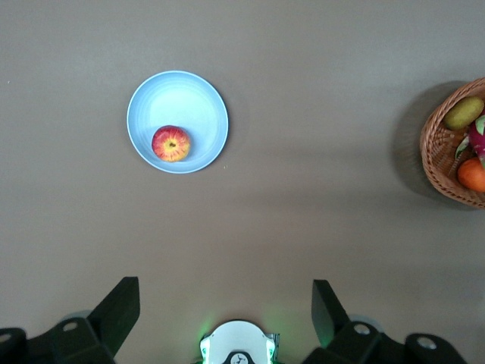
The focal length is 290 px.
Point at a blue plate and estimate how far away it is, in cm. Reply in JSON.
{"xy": [174, 98], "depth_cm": 58.7}
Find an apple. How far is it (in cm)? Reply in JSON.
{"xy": [170, 142], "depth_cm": 55.2}
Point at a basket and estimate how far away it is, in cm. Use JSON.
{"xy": [438, 143], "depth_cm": 60.4}
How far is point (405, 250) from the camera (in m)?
0.698
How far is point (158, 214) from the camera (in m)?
0.655
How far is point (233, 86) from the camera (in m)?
0.589
